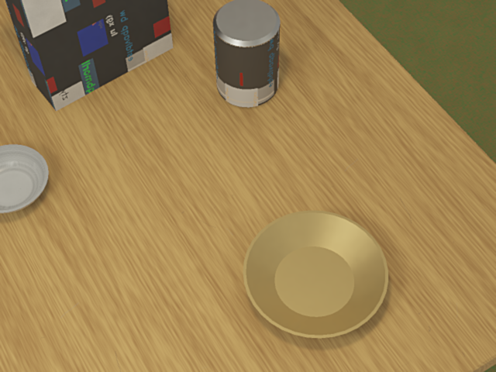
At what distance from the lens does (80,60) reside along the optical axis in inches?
38.08

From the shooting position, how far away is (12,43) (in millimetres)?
1063

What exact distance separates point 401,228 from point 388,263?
46mm

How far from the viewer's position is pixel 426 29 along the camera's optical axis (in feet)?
7.72

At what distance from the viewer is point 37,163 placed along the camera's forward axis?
36.88 inches

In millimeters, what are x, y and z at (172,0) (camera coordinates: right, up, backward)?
(-98, 242, -1105)

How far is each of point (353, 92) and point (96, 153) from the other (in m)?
0.31

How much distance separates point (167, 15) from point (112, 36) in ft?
0.25

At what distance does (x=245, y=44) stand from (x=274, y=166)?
140 mm

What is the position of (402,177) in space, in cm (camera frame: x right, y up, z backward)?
(17.1, 0.9, -94.0)

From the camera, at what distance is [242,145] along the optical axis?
968mm

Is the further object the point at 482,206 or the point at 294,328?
the point at 482,206

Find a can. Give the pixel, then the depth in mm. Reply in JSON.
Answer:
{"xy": [246, 52], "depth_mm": 918}

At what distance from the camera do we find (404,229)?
2.960ft

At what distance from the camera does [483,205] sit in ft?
3.01

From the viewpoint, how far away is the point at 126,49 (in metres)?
1.00

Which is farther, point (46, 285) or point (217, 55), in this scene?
point (217, 55)

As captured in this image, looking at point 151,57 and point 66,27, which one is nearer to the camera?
point 66,27
